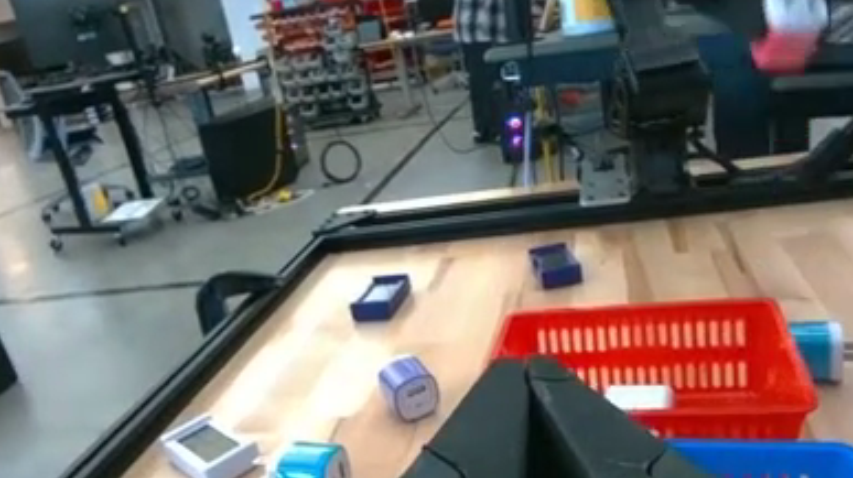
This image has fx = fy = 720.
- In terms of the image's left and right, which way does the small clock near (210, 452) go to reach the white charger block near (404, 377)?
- right
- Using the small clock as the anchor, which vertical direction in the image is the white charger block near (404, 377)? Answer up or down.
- up
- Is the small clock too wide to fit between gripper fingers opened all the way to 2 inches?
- no
